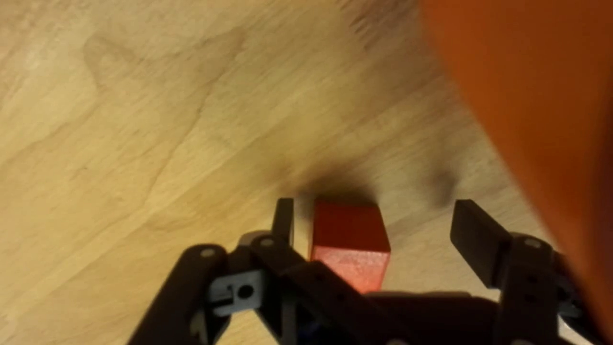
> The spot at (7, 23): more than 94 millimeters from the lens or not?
yes
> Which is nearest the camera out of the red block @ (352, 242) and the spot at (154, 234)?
The red block @ (352, 242), I think.
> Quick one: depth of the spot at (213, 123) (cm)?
Roughly 15.4 centimeters.
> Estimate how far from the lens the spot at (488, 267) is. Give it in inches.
The spot at (488, 267) sits about 5.2 inches away.
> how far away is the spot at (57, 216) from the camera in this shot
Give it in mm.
It's about 181 millimeters away.
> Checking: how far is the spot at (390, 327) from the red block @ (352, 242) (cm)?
Around 7.5 centimeters, point to point.
